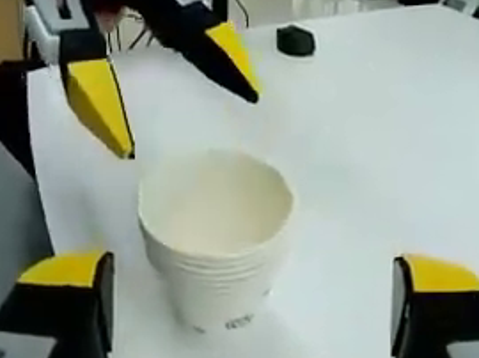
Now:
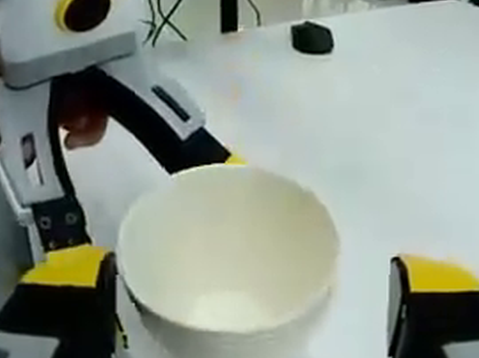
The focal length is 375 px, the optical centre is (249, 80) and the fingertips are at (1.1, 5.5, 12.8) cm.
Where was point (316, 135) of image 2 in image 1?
[296, 130]
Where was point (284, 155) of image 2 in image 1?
[267, 149]
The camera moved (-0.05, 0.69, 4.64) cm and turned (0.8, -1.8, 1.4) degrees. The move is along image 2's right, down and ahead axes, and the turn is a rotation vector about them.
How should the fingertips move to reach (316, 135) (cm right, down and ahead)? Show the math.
Same point in image 1: (296, 130)
Lens distortion: small
Corrected for the turn = (296, 130) rotated by (-0.8, 1.8, -1.4) degrees = (309, 134)
Parallax in x = 309 - 316 = -7 px, too small to triangulate
Depth ≈ 37.1 cm
Right of the camera ≈ 6.8 cm
Down from the camera ≈ 5.6 cm
Offset = (right, down, depth) - fingertips = (6.8, 5.6, 37.1) - (1.1, 5.5, 12.8) = (5.7, 0.1, 24.3) cm
If I closed now, would that point be between the fingertips? no
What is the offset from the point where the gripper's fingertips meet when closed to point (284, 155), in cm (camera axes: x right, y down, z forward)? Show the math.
Same point in image 1: (267, 149)
Lens distortion: small
Corrected for the turn = (267, 149) rotated by (-0.8, 1.8, -1.4) degrees = (281, 154)
Parallax in x = 281 - 284 = -3 px, too small to triangulate
Depth ≈ 34.2 cm
Right of the camera ≈ 3.3 cm
Down from the camera ≈ 7.0 cm
Offset = (right, down, depth) - fingertips = (3.3, 7.0, 34.2) - (1.1, 5.5, 12.8) = (2.2, 1.5, 21.4) cm
If I closed now, would that point be between the fingertips? no
